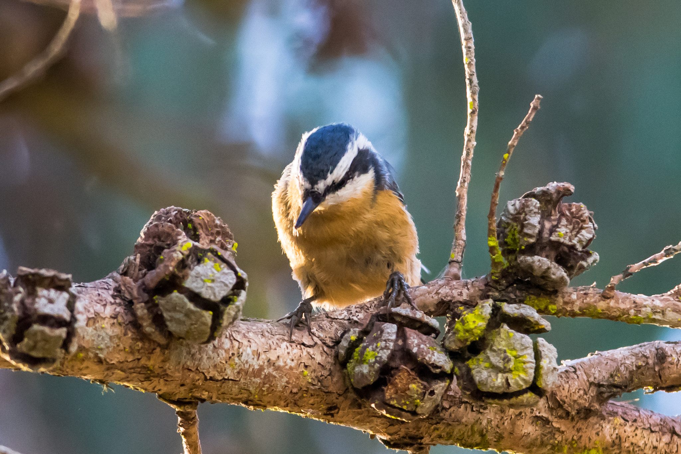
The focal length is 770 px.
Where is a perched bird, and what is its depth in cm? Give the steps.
Location: (343, 223)
Endpoints: (323, 127), (359, 301)
Size in the image = sqrt((359 - 323)^2 + (301 - 127)^2) = 178 px
Physical size: about 5.3 cm
Distance from the camera = focal length * physical size / size in the image = 770 * 5.3 / 178 = 22.9 cm
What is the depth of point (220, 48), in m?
0.293
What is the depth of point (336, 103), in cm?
31.0
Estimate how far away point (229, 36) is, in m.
0.294
